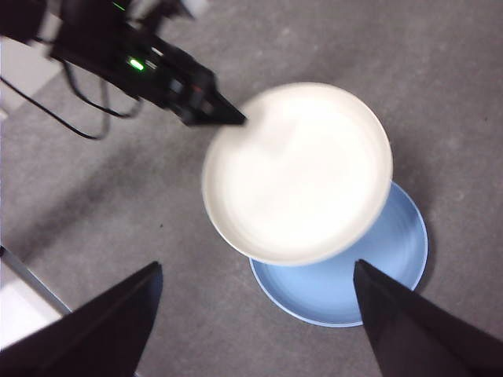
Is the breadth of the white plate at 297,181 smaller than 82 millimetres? Nope
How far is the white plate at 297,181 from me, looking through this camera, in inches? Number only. 14.6
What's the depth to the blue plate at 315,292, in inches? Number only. 15.7
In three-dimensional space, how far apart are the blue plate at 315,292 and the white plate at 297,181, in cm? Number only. 13.0
